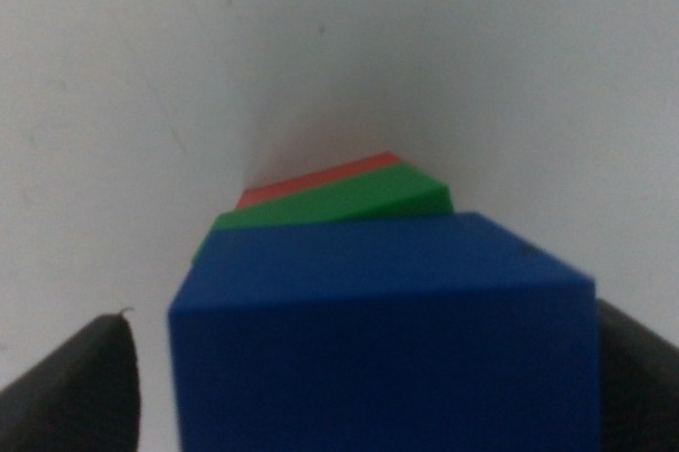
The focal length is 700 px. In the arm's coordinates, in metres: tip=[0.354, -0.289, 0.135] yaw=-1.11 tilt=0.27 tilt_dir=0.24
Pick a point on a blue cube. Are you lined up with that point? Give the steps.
Blue cube: at (384, 337)
Where the gripper would land: (360, 349)
Offset right in the image ≈ 0.002 m
Offset up in the image ≈ 0.007 m
Image right, in the arm's axes = (cos(yaw), sin(yaw)) = (cos(-1.11), sin(-1.11)) = (0.445, -0.896)
Image up, in the arm's axes = (-sin(yaw), cos(yaw)) = (0.896, 0.445)
Move = offset right × image right + offset up × image up = 0.002 × (0.445, -0.896) + 0.007 × (0.896, 0.445) = (0.007, 0.001) m
Target = tip + move = (0.354, -0.289) + (0.007, 0.001) = (0.361, -0.288) m
Length of the move = √(0.007² + 0.001²) = 0.007 m
Lined up (within 0.02 m)? 0.007 < 0.02, so yes
